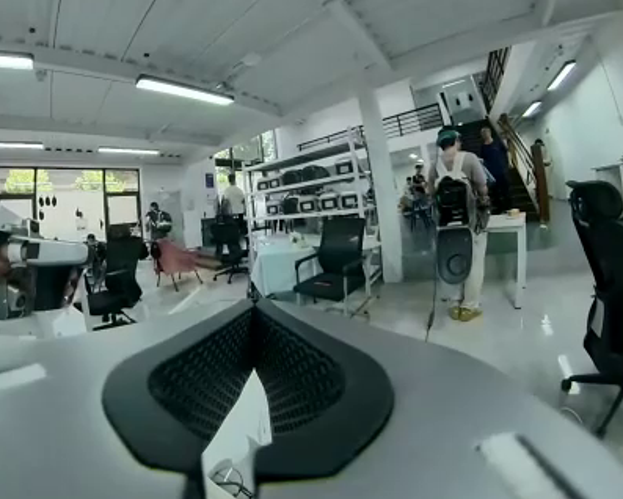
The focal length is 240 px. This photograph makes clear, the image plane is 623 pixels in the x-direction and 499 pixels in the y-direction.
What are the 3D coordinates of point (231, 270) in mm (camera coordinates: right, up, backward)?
(-1438, -427, -4228)

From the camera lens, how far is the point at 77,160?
3.445 m

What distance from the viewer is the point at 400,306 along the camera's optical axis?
254.8 centimetres

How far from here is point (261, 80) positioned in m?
2.570

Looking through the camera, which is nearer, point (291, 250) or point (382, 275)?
point (291, 250)

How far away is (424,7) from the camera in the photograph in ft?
4.943

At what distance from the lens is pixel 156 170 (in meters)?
4.603

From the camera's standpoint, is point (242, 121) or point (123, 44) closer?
point (123, 44)

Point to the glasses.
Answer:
(233,480)

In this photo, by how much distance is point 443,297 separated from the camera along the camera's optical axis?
251.5cm

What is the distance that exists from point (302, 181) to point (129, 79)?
99.12 inches

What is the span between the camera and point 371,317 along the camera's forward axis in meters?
2.400

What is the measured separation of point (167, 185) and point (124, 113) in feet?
8.427

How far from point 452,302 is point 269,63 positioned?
10.951 ft

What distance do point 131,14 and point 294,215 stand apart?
3.009 metres

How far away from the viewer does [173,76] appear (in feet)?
6.319

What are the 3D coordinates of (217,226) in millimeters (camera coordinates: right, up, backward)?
(-1538, 334, -3685)

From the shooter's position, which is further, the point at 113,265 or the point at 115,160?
the point at 115,160
